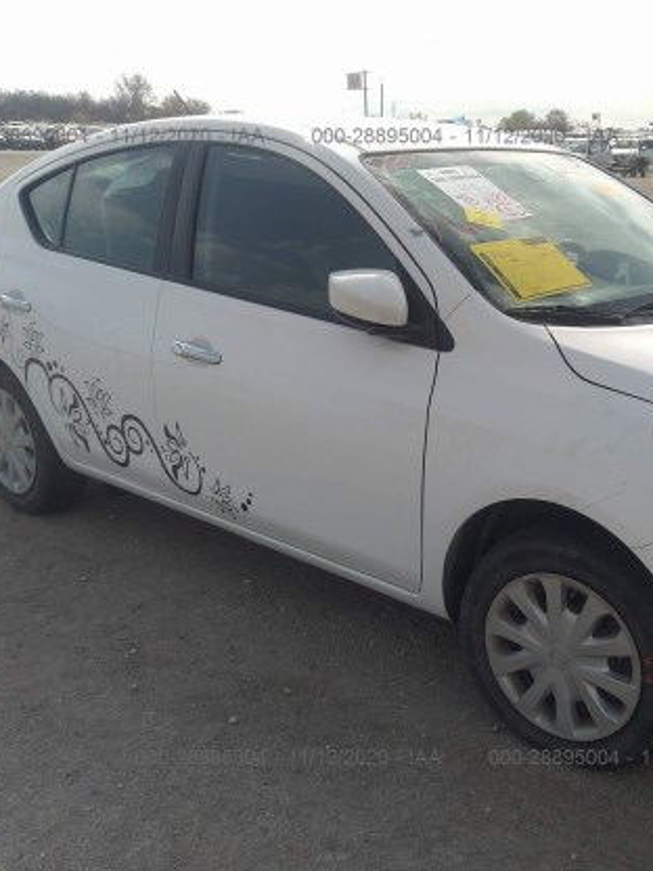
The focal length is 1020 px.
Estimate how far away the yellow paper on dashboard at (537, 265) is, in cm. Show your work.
Edges: (471, 246), (588, 285)
Physical span ≈ 37.0 cm
Span in the image = √((588 - 471)² + (285 - 246)²) = 123 px
Depth = focal length × physical span / span in the image = 1020 × 37.0 / 123 = 306.8 cm
